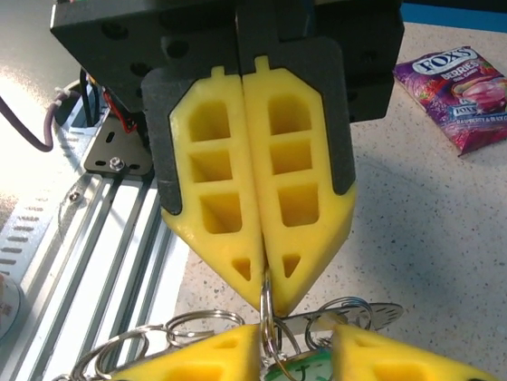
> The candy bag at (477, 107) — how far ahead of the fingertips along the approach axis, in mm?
~347 mm.
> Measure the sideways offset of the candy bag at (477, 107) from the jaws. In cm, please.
Right by 21.1 cm.
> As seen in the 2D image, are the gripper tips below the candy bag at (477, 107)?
Yes.
